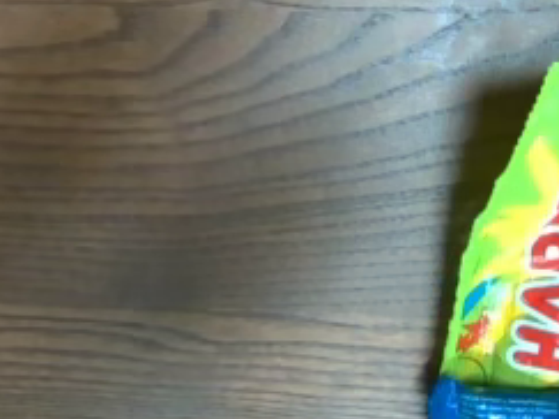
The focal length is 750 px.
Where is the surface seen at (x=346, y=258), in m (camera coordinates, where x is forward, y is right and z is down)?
(0.304, 0.026, 0.020)

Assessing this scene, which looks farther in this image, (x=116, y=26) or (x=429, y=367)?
(x=429, y=367)

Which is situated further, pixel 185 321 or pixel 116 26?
pixel 185 321

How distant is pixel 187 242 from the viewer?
0.994ft

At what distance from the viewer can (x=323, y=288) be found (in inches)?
12.08

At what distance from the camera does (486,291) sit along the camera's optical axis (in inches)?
11.47

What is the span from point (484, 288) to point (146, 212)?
13.5 cm

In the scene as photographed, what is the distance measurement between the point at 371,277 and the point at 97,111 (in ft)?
0.420

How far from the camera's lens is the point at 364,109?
29.3 cm

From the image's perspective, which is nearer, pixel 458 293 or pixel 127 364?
pixel 458 293

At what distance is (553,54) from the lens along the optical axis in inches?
11.40

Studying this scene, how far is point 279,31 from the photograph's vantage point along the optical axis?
11.30 inches

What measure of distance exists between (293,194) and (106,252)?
8.0cm

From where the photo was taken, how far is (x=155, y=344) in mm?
311

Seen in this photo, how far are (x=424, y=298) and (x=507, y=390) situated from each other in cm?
4.7

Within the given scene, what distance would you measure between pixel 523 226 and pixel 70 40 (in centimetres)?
18.4

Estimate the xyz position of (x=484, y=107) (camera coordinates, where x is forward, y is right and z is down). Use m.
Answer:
(0.293, 0.077, -0.039)

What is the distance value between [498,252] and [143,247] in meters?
0.137

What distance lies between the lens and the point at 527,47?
28.9cm

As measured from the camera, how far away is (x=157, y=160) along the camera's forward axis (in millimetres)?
296

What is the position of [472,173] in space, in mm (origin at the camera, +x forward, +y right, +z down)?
(298, 74, -14)
